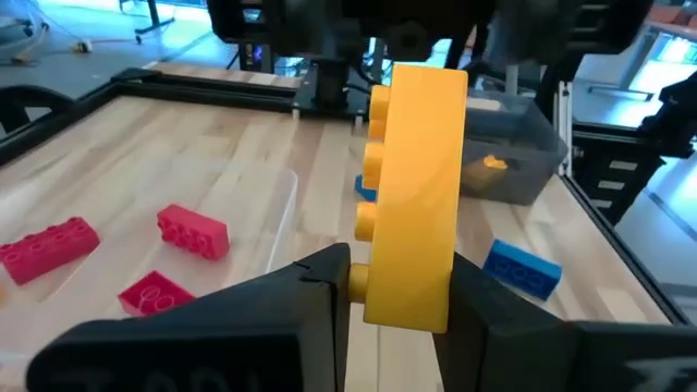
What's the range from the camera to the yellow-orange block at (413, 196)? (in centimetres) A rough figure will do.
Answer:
9 cm
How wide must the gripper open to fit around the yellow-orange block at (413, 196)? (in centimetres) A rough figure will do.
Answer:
2 cm
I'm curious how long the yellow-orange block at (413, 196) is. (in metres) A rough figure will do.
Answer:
0.06 m
